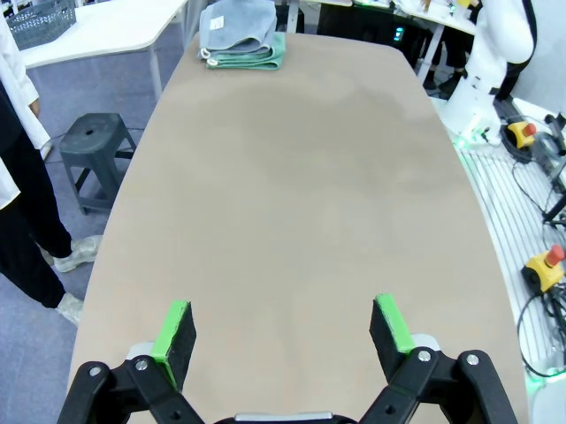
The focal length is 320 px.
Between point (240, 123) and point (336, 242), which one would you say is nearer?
point (336, 242)

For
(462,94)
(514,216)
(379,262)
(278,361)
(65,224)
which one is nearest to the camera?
(278,361)

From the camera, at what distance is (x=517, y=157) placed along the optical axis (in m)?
0.809

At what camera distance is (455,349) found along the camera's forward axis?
348 millimetres

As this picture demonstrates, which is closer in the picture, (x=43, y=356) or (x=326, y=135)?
(x=326, y=135)

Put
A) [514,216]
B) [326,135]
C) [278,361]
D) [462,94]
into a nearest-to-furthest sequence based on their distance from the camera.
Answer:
[278,361]
[326,135]
[514,216]
[462,94]

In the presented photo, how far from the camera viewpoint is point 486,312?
0.379 m

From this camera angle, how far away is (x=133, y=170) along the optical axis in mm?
478

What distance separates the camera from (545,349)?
18.63 inches

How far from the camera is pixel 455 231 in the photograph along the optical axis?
45.6 cm

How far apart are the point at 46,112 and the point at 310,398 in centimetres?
265.9

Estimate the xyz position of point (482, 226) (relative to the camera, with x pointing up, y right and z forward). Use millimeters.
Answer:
(-14, 337, 467)

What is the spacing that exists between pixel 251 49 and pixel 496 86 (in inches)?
25.29

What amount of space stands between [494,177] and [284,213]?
2.181 feet

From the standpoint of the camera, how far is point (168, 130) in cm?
53.7

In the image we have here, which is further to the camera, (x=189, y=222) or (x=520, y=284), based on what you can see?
(x=520, y=284)

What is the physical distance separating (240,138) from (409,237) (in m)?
0.316

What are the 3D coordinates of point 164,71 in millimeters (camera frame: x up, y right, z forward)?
(1123, -905, 2180)

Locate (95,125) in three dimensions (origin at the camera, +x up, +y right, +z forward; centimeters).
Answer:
(40.7, -82.0, 121.3)

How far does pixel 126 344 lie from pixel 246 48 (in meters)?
0.651

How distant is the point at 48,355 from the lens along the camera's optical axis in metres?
1.027

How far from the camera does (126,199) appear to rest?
44.4 centimetres

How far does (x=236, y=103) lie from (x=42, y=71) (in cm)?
313.4
